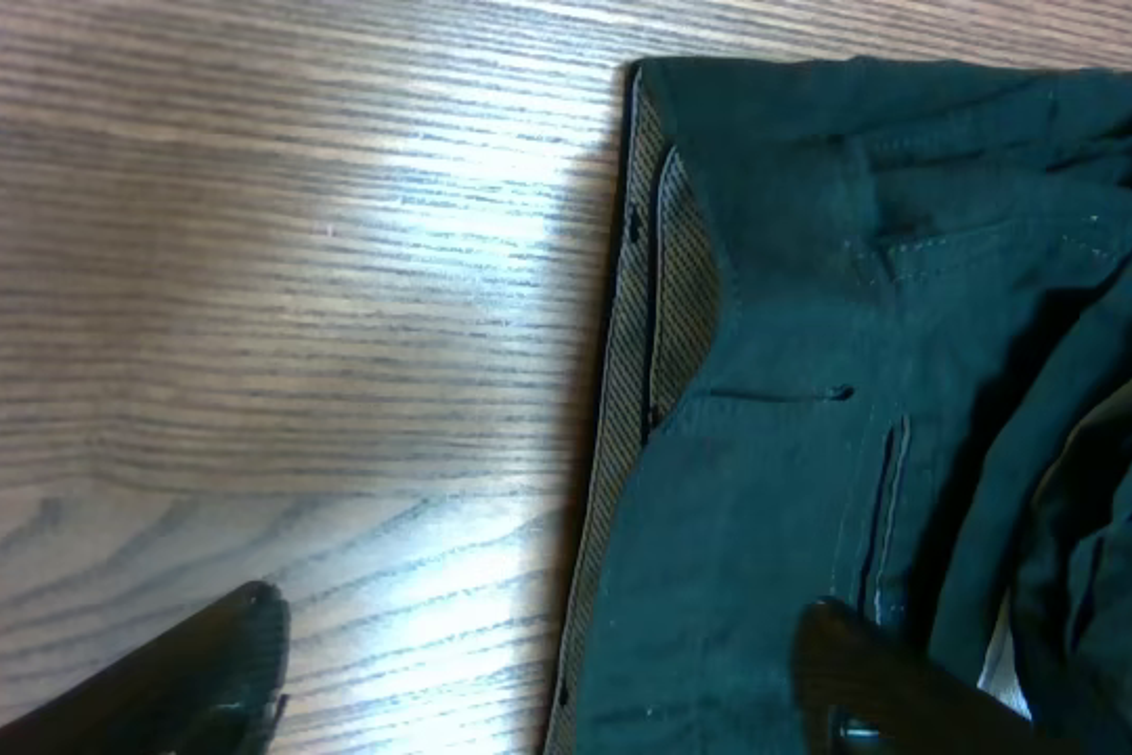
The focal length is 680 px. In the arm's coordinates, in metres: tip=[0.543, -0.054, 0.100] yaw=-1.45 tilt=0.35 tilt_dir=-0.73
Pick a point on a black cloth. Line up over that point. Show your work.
Black cloth: pixel (954, 208)
Going straight down, the gripper lands at: (446, 416)
Offset right in the image ≈ 0.116 m
Offset up in the image ≈ 0.059 m
Image right, in the arm's axes = (cos(yaw), sin(yaw)) = (cos(-1.45), sin(-1.45)) = (0.121, -0.993)
Image up, in the arm's axes = (-sin(yaw), cos(yaw)) = (0.993, 0.121)
Move = offset right × image right + offset up × image up = 0.116 × (0.121, -0.993) + 0.059 × (0.993, 0.121) = (0.073, -0.108) m
New position = tip + move = (0.543, -0.054) + (0.073, -0.108) = (0.616, -0.162) m
Distance to move = √(0.073² + (-0.108)²) = 0.130 m
Already lined up (within 0.02 m)? 0.130 ≥ 0.02, so no
